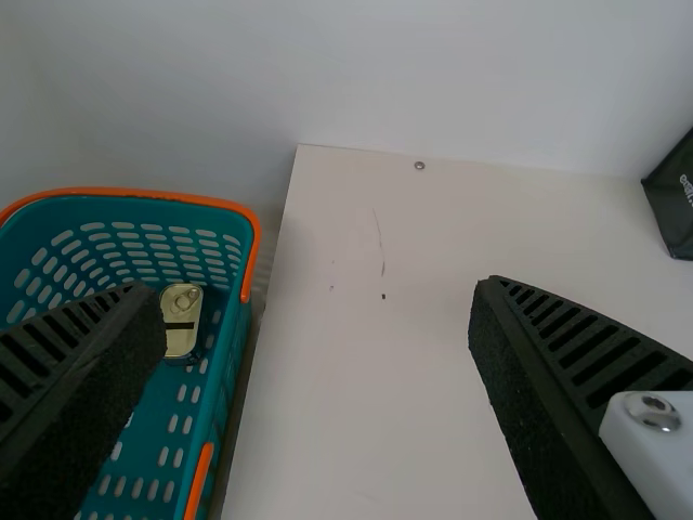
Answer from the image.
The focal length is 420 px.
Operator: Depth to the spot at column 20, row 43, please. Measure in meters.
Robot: 0.494 meters
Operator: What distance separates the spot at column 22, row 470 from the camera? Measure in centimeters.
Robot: 6.5 centimeters
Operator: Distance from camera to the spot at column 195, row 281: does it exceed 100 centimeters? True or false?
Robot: false
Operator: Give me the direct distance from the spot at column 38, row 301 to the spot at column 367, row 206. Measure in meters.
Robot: 0.392 meters
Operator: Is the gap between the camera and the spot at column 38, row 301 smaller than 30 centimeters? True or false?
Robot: false
